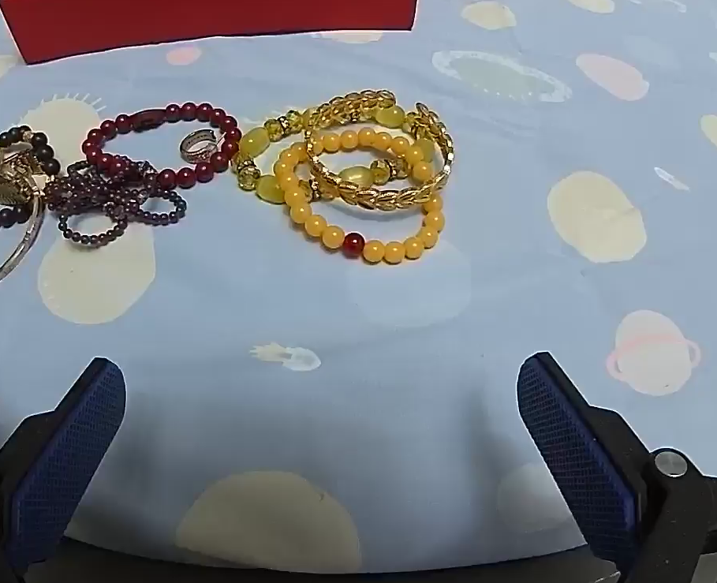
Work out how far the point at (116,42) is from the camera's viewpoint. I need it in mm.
approx. 227 mm
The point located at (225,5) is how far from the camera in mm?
approx. 219 mm
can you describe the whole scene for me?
a pile of jewelry, including yellow, dark red and dark beaded bracelets and a gold-coloured bangle, sits on a pale blue cloth printed with planets and rockets. part of something red shows at the top left edge. two open gripper jaws with blue pads reach in from the bottom corners.
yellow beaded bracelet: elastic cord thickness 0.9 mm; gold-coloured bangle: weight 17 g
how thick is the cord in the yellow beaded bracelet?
the cord is 0.9 mm thick.
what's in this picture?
several beaded and metal bracelets and a ring lie on a light blue space-patterned cloth, with a gripper's two jaws in the foreground.
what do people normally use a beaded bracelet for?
it's worn around the wrist as decoration.
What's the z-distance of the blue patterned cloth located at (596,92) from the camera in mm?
approx. 229 mm
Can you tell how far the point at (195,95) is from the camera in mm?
approx. 211 mm
